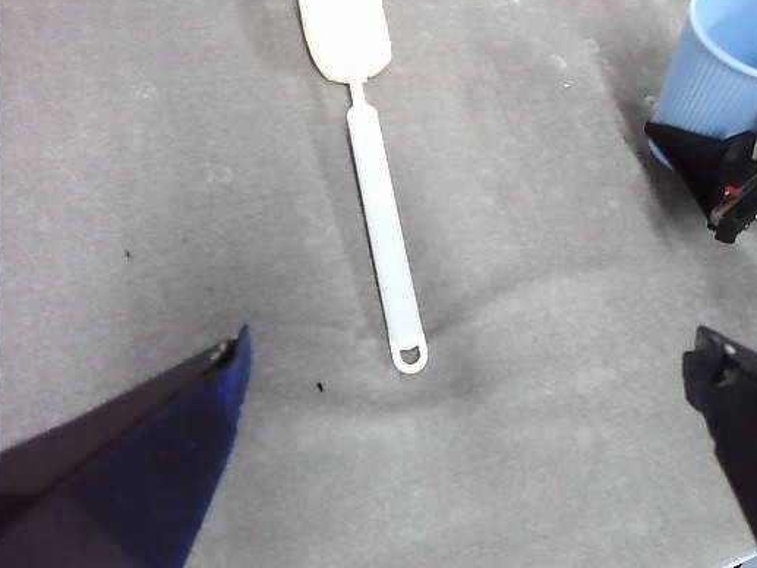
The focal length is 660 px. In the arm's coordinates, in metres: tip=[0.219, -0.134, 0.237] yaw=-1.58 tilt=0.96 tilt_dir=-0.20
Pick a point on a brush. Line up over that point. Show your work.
Brush: pixel (377, 210)
Going straight down, the gripper lands at: (353, 530)
Gap right in the image ≈ -0.005 m (as if seen from straight overhead; perspective puts the point's pixel right of the landing spot)
Gap up in the image ≈ 0.164 m
Image right, in the arm's axes = (cos(yaw), sin(yaw)) = (cos(-1.58), sin(-1.58)) = (-0.009, -1.000)
Image up, in the arm's axes = (-sin(yaw), cos(yaw)) = (1.000, -0.009)
Move = gap right · image right + gap up · image up = -0.005 · (-0.009, -1.000) + 0.164 · (1.000, -0.009) = (0.164, 0.004) m
New position = tip + move = (0.219, -0.134) + (0.164, 0.004) = (0.383, -0.130) m
Distance to move = √(0.164² + 0.004²) = 0.164 m
Lined up before the move (within 0.02 m)? 0.164 ≥ 0.02, so no
